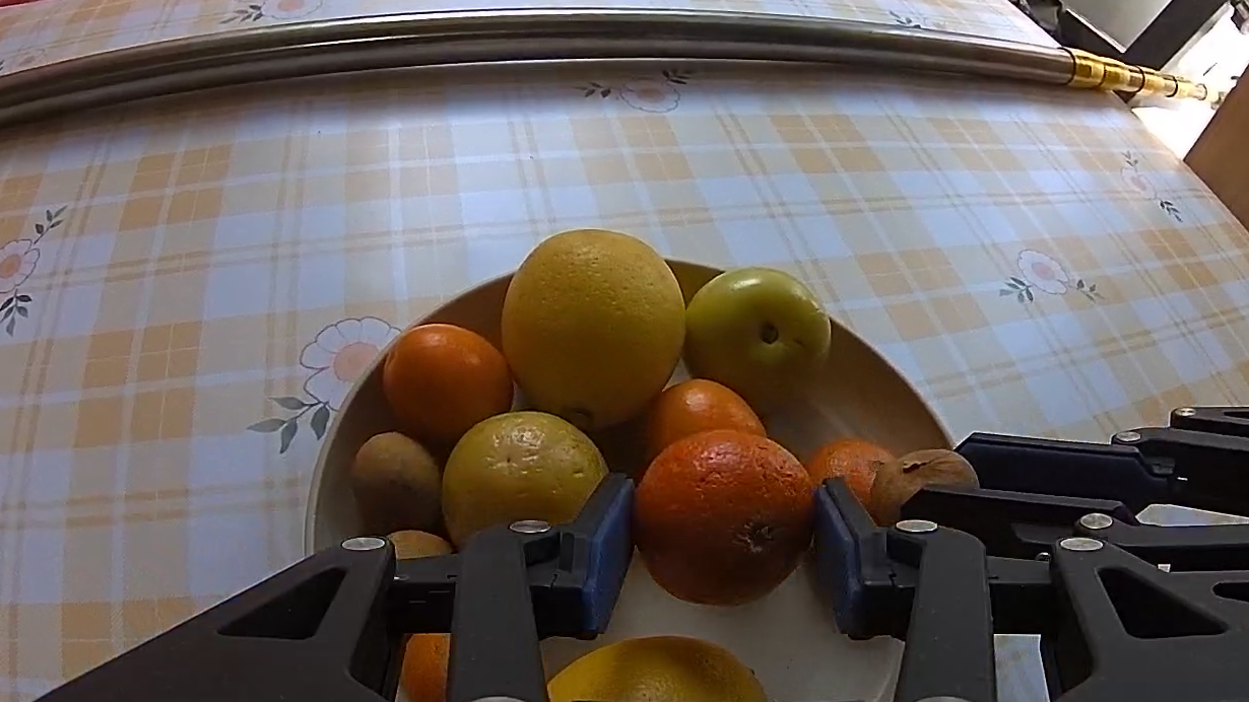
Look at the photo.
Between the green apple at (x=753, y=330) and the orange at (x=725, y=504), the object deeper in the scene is the green apple.
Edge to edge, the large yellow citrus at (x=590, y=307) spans 5.3 centimeters.
